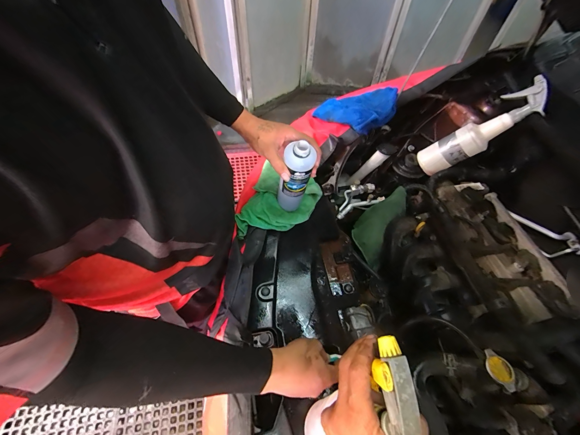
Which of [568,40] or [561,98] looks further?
[568,40]

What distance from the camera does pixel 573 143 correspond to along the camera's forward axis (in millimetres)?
543

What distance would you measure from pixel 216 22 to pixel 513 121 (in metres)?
1.598

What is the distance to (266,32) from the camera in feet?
5.686

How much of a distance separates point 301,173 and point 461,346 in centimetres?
48.0

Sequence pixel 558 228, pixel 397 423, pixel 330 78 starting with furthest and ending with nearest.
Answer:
pixel 330 78 → pixel 558 228 → pixel 397 423

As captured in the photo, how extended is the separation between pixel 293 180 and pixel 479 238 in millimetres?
501

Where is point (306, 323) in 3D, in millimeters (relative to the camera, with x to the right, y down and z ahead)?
(33, 215, 523)

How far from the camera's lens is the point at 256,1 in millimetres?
1630

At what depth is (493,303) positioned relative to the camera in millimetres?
519

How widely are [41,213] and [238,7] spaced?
1737 mm

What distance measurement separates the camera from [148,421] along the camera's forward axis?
970 mm

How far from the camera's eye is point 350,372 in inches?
9.37

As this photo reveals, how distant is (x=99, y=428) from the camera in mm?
949

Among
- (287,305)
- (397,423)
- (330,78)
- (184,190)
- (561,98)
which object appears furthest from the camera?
(330,78)

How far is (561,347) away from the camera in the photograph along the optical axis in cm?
50.4

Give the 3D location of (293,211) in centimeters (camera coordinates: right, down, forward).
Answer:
(0.7, -1.5, 63.9)

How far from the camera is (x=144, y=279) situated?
34.0 centimetres

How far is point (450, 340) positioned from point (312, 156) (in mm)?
481

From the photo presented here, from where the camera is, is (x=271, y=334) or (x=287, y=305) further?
(x=287, y=305)

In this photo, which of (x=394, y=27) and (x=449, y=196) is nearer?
(x=449, y=196)

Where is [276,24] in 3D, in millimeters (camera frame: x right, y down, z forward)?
(-91, -1298, 1737)

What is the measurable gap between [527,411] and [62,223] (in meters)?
0.679
